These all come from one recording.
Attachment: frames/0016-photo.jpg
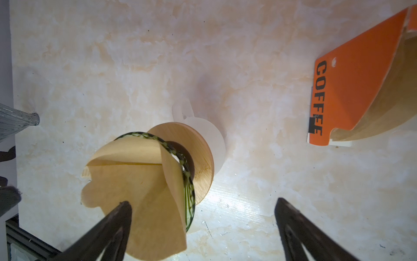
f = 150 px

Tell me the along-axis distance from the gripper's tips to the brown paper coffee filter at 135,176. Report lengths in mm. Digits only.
49
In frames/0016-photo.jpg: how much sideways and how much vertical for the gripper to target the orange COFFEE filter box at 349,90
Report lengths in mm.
right: 142; up: 51
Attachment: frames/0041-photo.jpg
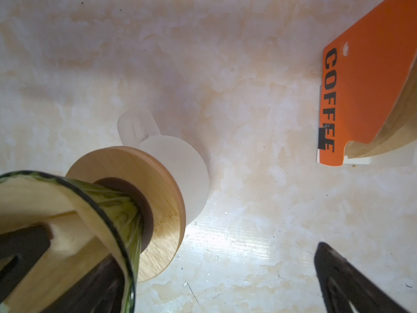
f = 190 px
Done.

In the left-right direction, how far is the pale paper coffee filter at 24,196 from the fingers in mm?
left: 95
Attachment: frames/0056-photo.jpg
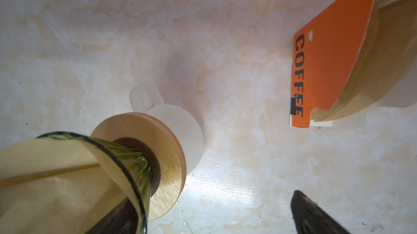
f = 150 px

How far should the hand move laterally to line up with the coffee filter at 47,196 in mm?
left: 110
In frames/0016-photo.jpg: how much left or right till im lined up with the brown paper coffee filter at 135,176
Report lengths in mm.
left: 66
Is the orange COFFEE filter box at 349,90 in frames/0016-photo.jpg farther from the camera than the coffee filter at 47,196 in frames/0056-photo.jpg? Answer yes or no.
yes
